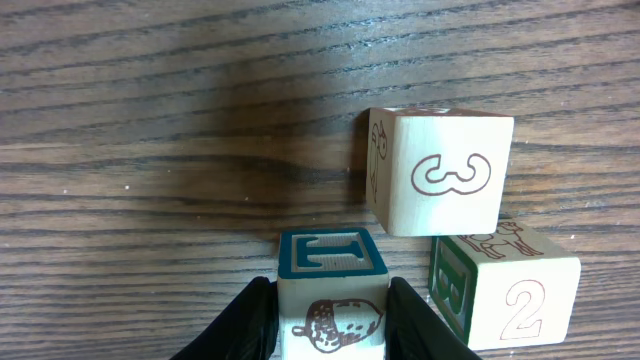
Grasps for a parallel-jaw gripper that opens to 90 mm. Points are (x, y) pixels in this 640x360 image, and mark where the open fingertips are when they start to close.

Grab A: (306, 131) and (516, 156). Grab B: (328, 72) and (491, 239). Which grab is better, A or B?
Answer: A

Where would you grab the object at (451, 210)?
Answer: [[325, 244], [518, 77]]

